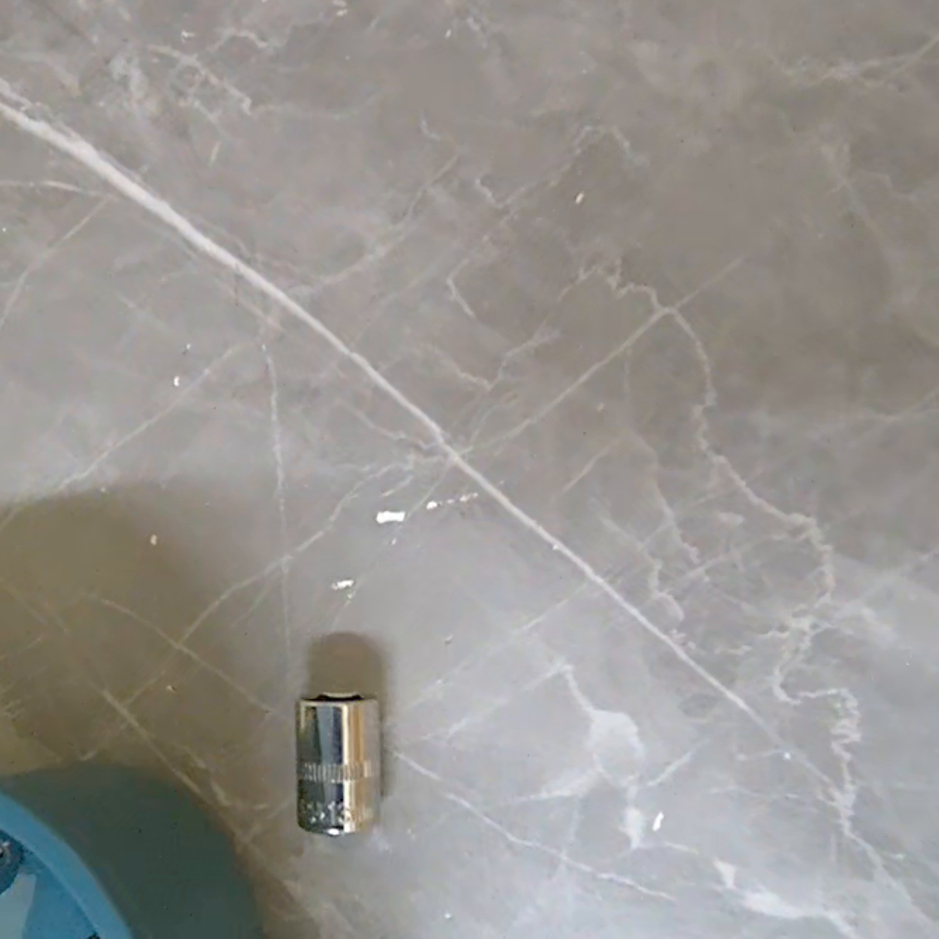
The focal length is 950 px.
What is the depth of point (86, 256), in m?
0.23
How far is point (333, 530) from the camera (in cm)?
21.2
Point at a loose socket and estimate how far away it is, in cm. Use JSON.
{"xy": [338, 760], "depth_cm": 21.0}
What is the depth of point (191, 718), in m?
0.22
